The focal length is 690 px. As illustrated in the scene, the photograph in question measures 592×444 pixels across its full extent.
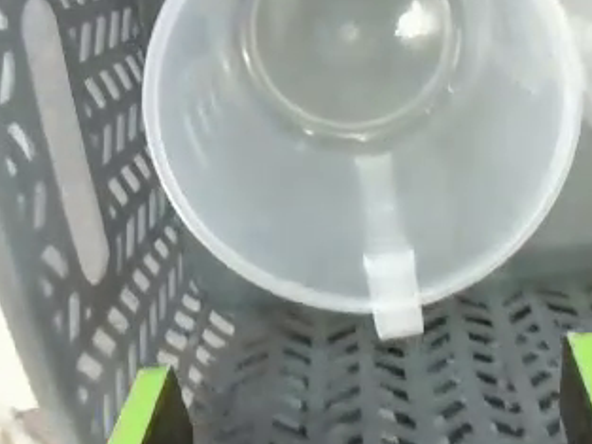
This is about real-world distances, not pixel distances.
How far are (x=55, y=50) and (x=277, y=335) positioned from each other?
14.3 centimetres

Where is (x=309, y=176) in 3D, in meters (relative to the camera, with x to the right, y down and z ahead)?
(0.004, -0.015, 0.223)

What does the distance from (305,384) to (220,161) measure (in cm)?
9.8

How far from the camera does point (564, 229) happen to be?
0.273 meters

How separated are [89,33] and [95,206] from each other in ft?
0.181

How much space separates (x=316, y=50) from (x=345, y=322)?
4.25 inches

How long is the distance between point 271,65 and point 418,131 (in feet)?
0.197

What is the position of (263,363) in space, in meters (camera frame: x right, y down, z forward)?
(-0.012, 0.054, 0.257)

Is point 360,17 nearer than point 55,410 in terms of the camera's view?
No

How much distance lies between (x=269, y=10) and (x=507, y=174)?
0.378 feet

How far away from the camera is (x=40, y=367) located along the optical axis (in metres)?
0.166

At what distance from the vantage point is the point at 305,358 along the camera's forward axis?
0.843 feet

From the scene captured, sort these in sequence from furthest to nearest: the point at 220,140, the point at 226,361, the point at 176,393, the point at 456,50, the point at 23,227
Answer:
1. the point at 226,361
2. the point at 456,50
3. the point at 220,140
4. the point at 23,227
5. the point at 176,393

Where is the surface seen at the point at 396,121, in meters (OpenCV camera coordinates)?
(0.038, -0.038, 0.256)

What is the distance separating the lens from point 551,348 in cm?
23.8

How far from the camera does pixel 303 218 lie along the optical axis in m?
0.195

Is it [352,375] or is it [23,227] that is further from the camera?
[352,375]

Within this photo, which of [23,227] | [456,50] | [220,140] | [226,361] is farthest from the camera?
[226,361]

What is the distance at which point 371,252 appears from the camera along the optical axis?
0.178 metres

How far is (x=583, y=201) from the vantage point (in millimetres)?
268

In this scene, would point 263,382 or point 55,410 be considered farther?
point 263,382

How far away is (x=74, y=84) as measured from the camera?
19.3cm

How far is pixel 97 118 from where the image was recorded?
8.20 inches
